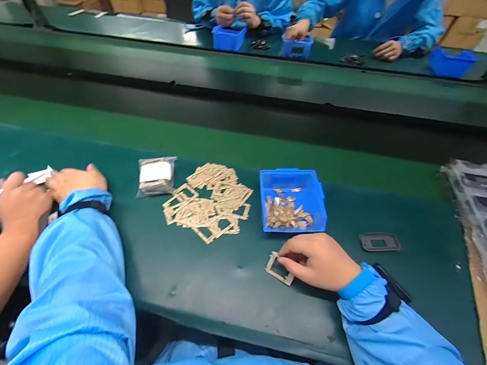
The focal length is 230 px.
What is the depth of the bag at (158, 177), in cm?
54.1
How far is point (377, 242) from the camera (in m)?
0.457
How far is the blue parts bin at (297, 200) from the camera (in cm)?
48.7
